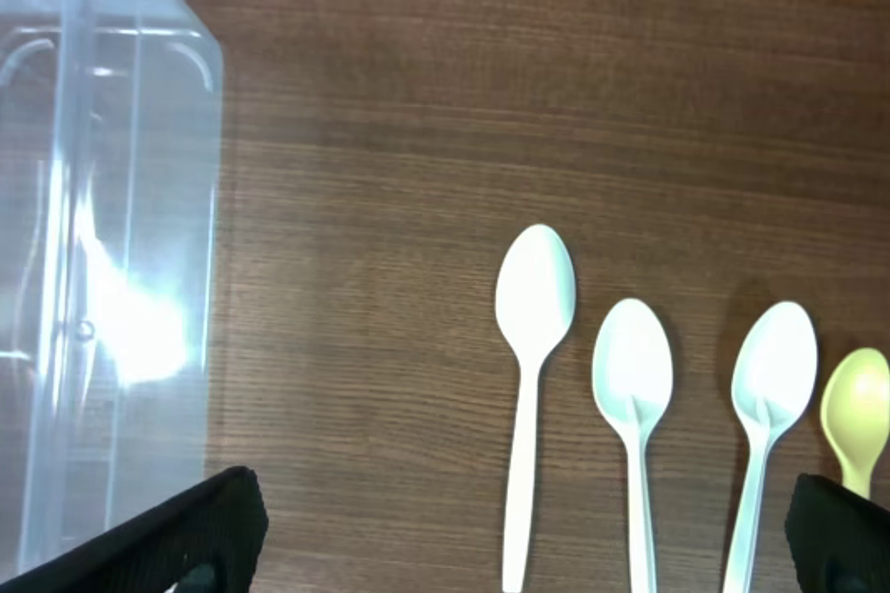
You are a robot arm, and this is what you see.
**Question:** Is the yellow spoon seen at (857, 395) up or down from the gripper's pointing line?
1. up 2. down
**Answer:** 2

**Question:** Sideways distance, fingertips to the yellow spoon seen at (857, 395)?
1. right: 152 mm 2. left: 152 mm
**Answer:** 1

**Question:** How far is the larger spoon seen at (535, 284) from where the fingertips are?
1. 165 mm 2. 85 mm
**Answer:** 1

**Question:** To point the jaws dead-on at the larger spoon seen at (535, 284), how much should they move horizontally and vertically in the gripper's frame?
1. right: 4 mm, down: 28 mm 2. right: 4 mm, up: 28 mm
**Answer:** 1

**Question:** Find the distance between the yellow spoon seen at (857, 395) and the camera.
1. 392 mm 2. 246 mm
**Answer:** 2

